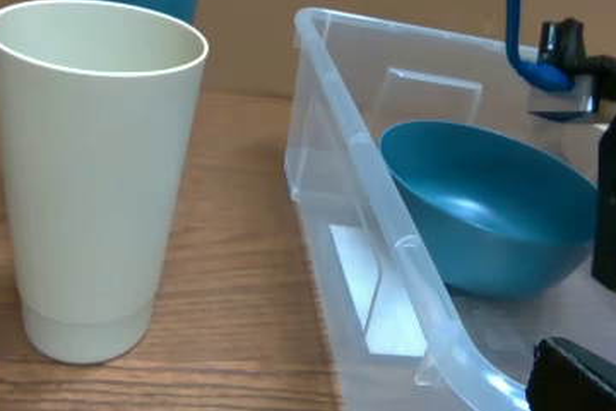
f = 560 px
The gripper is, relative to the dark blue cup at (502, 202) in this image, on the left.
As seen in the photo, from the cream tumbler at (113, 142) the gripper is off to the right.
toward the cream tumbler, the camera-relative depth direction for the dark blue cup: closer
